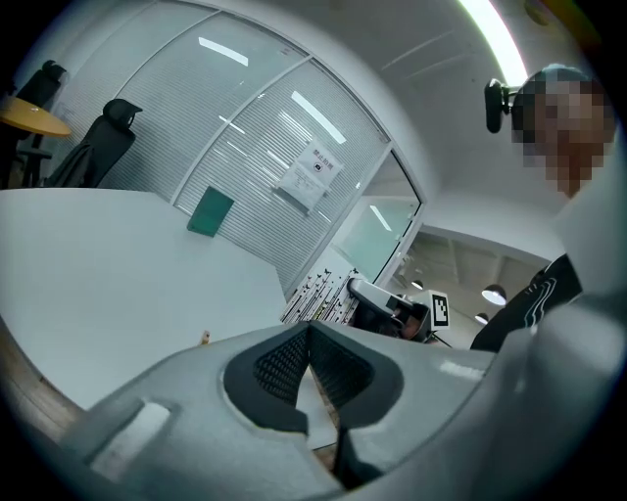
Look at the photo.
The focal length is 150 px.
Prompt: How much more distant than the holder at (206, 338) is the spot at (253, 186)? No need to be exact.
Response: around 29 in

